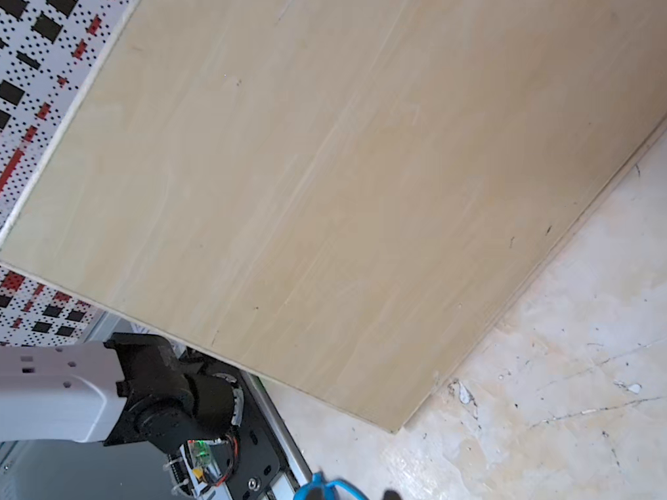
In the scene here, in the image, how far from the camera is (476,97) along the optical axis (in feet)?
0.854

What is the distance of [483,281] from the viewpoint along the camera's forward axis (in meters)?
0.330

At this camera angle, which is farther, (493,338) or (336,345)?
(493,338)

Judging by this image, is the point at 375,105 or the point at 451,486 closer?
the point at 375,105

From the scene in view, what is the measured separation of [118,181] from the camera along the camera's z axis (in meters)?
0.212

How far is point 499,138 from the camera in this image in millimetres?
279

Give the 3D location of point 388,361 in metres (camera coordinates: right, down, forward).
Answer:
(0.042, 0.079, 0.329)

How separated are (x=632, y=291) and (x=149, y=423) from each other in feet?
1.290

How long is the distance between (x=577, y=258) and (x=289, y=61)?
0.259m

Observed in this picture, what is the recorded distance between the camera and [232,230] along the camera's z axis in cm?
24.2

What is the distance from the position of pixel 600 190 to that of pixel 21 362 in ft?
1.486

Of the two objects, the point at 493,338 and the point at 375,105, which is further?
the point at 493,338

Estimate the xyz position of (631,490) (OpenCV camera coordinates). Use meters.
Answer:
(0.195, 0.147, 0.278)

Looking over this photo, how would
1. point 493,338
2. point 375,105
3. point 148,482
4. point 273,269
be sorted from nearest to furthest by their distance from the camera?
1. point 375,105
2. point 273,269
3. point 493,338
4. point 148,482

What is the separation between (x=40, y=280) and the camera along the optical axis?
0.218 meters

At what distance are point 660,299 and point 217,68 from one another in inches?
12.41

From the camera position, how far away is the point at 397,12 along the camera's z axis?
8.88 inches

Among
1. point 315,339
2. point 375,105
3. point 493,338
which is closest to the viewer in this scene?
point 375,105

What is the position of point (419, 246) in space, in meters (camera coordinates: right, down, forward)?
(0.057, -0.002, 0.292)

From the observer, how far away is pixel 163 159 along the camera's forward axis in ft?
0.707

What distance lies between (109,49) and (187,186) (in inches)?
2.48

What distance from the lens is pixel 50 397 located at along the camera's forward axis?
0.325 metres

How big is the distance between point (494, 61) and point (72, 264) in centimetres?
24.7
